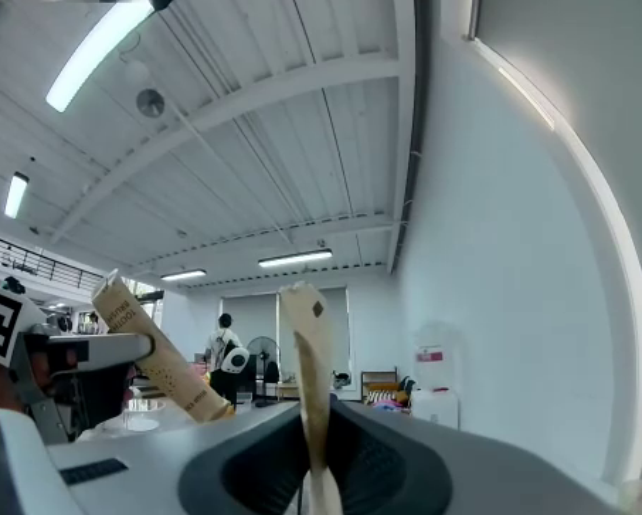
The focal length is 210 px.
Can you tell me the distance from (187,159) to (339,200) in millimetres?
1803

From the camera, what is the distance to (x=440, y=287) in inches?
64.45

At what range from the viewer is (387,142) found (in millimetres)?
1935

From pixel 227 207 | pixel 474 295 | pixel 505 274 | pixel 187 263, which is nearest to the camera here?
pixel 505 274

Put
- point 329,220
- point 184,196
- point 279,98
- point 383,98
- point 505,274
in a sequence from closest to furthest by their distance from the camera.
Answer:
point 505,274, point 279,98, point 383,98, point 184,196, point 329,220

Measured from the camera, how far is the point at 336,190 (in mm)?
2593

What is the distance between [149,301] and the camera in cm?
530.2

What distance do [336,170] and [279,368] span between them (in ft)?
14.439

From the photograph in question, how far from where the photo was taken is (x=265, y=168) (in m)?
2.195

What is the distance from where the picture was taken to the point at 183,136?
1496mm

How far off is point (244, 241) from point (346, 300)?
255.7 centimetres

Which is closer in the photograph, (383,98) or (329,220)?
(383,98)

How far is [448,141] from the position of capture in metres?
1.176

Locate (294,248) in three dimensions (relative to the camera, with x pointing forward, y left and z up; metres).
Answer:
(3.876, 0.485, 0.158)

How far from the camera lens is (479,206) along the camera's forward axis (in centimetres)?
92.5

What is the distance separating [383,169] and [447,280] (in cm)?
140.1

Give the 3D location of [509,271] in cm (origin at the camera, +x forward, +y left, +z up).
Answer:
(70.0, -75.2, -3.0)

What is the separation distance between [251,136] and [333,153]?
0.791 m

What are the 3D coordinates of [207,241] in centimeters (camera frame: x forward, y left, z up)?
(355.7, 199.5, 31.8)

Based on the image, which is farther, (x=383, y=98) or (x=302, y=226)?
(x=302, y=226)

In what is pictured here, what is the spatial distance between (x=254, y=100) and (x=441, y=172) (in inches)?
54.73

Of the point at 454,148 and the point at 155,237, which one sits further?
the point at 155,237

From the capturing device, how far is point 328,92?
1510 mm
